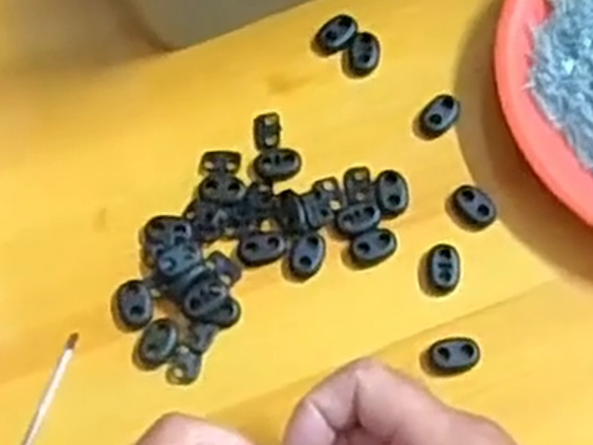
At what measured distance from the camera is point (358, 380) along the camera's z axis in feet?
1.220

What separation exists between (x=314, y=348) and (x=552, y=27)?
0.621ft

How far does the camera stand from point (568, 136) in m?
0.477

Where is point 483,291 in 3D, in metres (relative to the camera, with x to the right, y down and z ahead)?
(0.083, 0.030, 0.461)

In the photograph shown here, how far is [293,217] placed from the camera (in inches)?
18.76

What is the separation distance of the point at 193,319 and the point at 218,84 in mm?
120

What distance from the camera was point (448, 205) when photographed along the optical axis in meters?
0.476

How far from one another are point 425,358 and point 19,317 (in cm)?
18.2

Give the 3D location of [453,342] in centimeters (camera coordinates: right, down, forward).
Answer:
(6.8, 5.2, 44.5)

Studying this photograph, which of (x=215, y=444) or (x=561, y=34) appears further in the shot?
(x=561, y=34)

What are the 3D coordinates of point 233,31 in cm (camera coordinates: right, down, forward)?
(-3.1, -9.5, 52.3)

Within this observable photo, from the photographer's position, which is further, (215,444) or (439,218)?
(439,218)

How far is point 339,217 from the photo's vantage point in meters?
0.476

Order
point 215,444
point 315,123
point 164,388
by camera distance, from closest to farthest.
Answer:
1. point 215,444
2. point 164,388
3. point 315,123

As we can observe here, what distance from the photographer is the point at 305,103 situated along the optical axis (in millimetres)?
503

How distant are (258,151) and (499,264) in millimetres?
124

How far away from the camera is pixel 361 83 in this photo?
0.507 metres

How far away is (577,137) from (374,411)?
183 millimetres

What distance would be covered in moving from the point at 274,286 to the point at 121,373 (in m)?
0.077

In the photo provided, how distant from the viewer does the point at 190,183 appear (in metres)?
0.490

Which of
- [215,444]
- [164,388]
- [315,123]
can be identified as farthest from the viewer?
[315,123]

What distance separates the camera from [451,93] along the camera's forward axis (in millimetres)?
505
